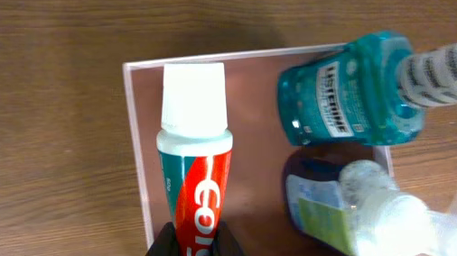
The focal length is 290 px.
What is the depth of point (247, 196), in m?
0.300
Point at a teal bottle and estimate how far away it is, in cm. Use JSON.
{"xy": [357, 96], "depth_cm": 20.0}
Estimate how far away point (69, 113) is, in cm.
26.9
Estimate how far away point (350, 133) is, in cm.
21.8
